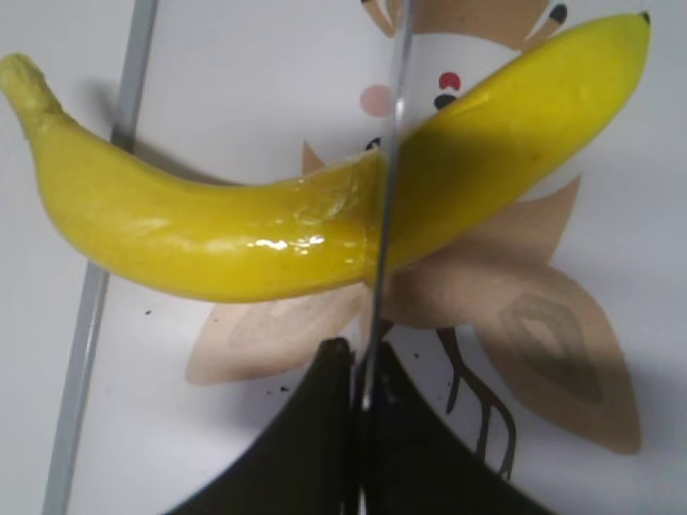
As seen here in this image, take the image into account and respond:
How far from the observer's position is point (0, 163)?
16.4 centimetres

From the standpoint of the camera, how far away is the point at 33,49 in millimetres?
166

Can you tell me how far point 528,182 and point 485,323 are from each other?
0.043 m

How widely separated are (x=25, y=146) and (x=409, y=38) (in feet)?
0.402

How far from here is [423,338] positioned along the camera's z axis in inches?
6.01

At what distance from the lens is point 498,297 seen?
15.3 centimetres

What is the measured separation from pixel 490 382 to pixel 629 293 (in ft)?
0.156

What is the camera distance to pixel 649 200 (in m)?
0.155

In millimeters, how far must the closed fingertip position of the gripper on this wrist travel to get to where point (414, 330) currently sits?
38

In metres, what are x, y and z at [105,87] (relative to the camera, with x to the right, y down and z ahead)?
(-0.072, -0.046, 0.159)

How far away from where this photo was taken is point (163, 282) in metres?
0.130

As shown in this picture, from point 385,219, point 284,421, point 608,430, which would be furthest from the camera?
point 608,430

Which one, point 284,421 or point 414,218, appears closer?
point 284,421

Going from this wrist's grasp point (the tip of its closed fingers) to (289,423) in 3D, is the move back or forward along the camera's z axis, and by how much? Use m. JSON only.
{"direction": "back", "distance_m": 0.037}

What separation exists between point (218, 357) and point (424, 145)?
0.085 m

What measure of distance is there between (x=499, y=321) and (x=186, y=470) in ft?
0.328

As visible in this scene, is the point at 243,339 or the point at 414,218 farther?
the point at 243,339

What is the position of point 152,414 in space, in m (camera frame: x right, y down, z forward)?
(-0.056, 0.050, 0.154)

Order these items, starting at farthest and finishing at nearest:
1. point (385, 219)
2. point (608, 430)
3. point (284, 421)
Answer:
point (608, 430)
point (385, 219)
point (284, 421)

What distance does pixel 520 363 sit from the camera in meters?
0.152

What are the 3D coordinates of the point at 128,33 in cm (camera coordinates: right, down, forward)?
(-6.6, -6.2, 16.0)

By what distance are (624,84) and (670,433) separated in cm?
9.8

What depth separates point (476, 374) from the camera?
152mm

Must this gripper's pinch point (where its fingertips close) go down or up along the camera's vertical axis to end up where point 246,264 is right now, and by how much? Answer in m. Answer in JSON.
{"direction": "up", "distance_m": 0.027}

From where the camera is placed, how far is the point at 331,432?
8.1cm

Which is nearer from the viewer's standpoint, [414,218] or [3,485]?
[414,218]

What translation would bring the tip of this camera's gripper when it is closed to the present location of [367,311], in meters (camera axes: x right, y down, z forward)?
(0.004, -0.012, 0.033)
